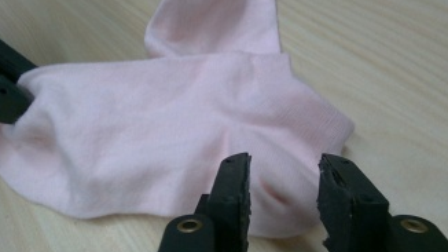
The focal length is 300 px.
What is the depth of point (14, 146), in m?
0.160
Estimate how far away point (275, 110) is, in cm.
13.8
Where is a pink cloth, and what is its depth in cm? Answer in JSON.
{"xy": [117, 145], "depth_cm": 13.4}
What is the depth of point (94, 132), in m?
0.133
